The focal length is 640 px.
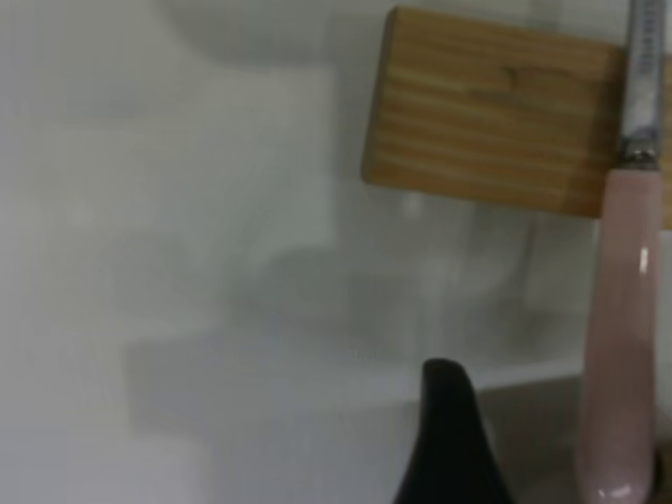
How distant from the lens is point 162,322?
14.7cm

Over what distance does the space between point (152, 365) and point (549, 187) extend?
0.315 feet

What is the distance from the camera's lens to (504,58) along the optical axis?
0.13 m

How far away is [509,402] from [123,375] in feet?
0.30

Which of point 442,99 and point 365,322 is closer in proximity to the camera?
point 442,99

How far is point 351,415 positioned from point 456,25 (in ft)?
0.29

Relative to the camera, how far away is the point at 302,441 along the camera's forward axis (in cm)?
15.5

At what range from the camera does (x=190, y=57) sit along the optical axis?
13.4 cm

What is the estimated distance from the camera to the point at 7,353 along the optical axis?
5.79 inches

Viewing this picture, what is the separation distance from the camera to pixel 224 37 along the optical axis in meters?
0.13

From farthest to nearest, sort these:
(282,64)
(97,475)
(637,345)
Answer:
(97,475) → (282,64) → (637,345)

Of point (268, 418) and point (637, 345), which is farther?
point (268, 418)

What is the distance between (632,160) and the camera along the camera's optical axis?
0.400 ft

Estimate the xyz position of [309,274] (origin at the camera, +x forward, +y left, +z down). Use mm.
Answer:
(145, 8, 3)

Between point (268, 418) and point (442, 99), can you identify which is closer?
point (442, 99)

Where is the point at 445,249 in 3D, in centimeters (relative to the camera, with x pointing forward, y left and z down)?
(14.6, -2.3, -0.2)

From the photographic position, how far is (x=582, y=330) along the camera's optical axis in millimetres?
152

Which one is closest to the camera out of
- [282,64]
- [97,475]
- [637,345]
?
[637,345]

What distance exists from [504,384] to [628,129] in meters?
0.07

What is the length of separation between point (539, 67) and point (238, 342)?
0.09 m

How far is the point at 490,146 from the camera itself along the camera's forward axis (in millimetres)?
129

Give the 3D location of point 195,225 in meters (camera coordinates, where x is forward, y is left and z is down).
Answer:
(0.142, 0.032, -0.008)

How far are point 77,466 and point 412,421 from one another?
8.0 centimetres
